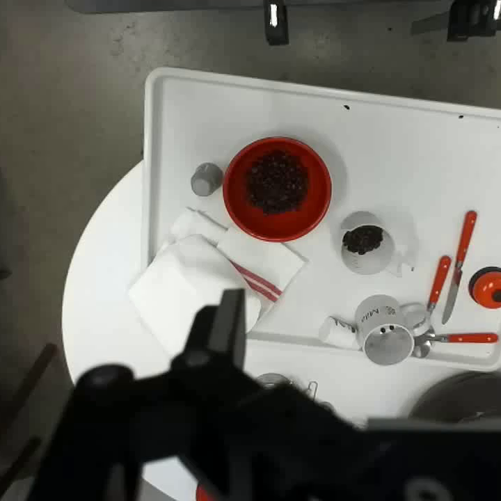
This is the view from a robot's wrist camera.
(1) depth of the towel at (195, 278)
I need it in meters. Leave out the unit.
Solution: 0.818
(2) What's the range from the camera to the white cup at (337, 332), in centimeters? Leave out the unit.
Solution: 89.8
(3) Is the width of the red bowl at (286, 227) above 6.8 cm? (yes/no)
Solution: Yes
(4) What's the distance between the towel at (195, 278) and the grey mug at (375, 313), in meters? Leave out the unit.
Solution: 0.308
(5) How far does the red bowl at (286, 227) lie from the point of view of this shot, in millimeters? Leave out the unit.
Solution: 825
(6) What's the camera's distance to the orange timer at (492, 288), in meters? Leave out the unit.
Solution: 0.808
